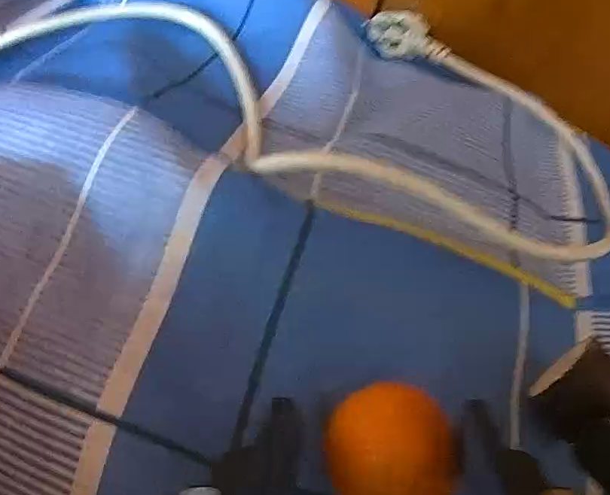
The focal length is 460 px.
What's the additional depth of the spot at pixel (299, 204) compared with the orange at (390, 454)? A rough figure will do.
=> About 6 cm.
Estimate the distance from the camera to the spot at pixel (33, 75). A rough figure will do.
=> About 18 cm.
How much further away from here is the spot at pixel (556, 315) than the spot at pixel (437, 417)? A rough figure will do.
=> About 6 cm.
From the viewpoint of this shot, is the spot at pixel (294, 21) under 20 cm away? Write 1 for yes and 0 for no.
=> 0
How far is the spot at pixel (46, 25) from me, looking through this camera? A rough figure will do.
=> About 20 cm.
